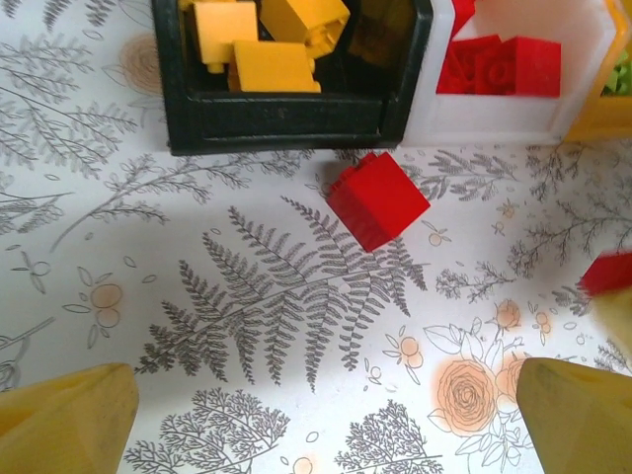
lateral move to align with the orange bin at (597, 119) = Right by 17.8 centimeters.
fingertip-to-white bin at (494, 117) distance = 19.1 centimeters.
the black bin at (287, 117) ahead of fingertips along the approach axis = 12.0 centimeters.
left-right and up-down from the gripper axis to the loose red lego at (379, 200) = Right by 2.8 centimeters, up by 0.4 centimeters.
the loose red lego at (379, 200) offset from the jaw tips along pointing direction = 11.4 centimeters.
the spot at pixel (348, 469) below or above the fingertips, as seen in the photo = Below.
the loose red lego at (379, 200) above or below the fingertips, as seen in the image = Above.
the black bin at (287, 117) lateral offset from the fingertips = Left by 1.7 centimeters.
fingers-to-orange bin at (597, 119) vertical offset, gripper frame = Up by 3.3 centimeters.
